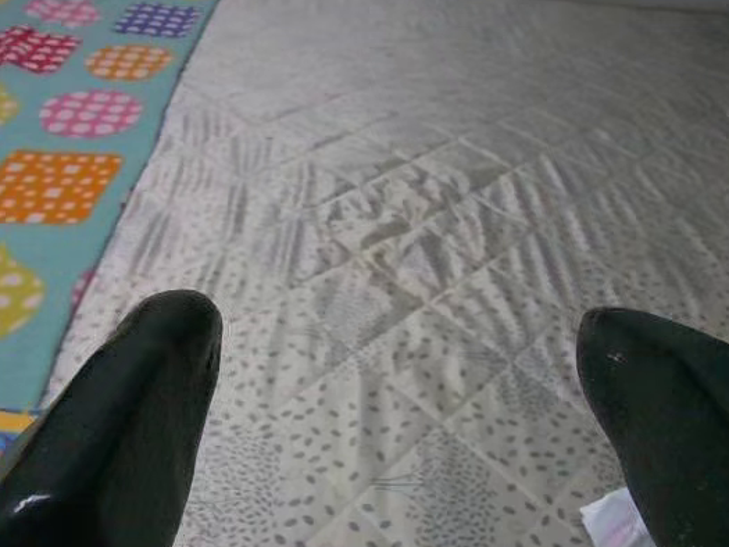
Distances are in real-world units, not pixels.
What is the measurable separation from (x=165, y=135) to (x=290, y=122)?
0.536ft

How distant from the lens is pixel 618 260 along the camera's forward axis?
0.619 metres

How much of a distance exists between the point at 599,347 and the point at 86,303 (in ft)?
1.654

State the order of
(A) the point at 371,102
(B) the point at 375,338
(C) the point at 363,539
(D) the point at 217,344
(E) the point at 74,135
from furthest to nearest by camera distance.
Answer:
1. (A) the point at 371,102
2. (E) the point at 74,135
3. (B) the point at 375,338
4. (C) the point at 363,539
5. (D) the point at 217,344

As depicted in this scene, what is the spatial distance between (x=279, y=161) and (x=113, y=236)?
0.221 metres

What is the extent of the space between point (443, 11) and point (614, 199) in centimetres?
65.3

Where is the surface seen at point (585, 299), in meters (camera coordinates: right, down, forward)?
(0.221, 0.026, 0.566)

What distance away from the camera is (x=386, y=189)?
0.679 m

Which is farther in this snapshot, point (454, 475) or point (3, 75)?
point (3, 75)

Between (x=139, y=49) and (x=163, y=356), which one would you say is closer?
(x=163, y=356)

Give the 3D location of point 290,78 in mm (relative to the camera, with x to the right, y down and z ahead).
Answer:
(-112, -296, 873)

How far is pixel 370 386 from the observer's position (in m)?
0.465

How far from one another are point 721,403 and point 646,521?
0.094 ft

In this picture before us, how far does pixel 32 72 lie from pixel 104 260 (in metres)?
0.423

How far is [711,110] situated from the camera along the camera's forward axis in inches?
37.33

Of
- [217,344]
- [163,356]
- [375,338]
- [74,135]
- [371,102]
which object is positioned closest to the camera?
[163,356]

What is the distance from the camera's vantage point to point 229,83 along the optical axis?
84.2cm

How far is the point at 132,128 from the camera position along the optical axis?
0.725m

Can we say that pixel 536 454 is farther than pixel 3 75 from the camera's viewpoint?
No

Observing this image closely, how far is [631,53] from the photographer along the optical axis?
3.633 feet

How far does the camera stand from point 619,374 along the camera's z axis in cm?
8.7

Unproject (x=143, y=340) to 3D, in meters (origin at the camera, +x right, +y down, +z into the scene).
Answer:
(-0.030, 0.009, 0.078)

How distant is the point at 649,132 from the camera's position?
0.863 meters
